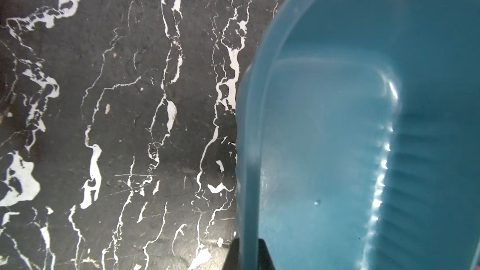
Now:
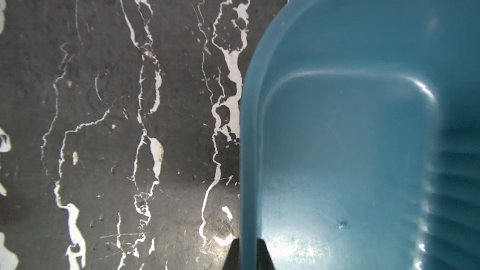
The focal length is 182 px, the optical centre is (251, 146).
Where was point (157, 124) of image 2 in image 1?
[174, 92]
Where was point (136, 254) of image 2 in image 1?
[142, 193]
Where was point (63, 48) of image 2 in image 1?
[115, 31]
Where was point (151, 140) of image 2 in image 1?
[169, 102]
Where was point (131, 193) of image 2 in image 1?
[146, 141]
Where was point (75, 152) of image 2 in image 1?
[108, 104]
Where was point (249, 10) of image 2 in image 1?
[247, 25]
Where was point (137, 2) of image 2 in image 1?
[173, 9]
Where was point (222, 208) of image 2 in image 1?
[216, 161]
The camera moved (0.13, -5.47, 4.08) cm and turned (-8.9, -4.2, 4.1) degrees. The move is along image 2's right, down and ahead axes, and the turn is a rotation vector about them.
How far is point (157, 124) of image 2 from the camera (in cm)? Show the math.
Match in image 1: (174, 92)
Lens distortion: small
Corrected for the turn = (174, 92) rotated by (8.9, 4.2, -4.1) degrees = (181, 67)
Parallax in y = 67 - 124 = -57 px
Pixels from centre = 67 - 146 = -79 px
Depth = (focal length × move down - pixels from centre × move ahead) / parallax = (182 × (-5.47) - (-79) × 4.08) / (-57) = (-995.54 - (-322.32)) / (-57) = -673.22 / (-57) = 11.8 cm
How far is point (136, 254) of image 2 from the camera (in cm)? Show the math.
Match in image 1: (142, 193)
Lens distortion: small, but non-square pixels can throw off triangulation
Depth ≈ 13.4 cm
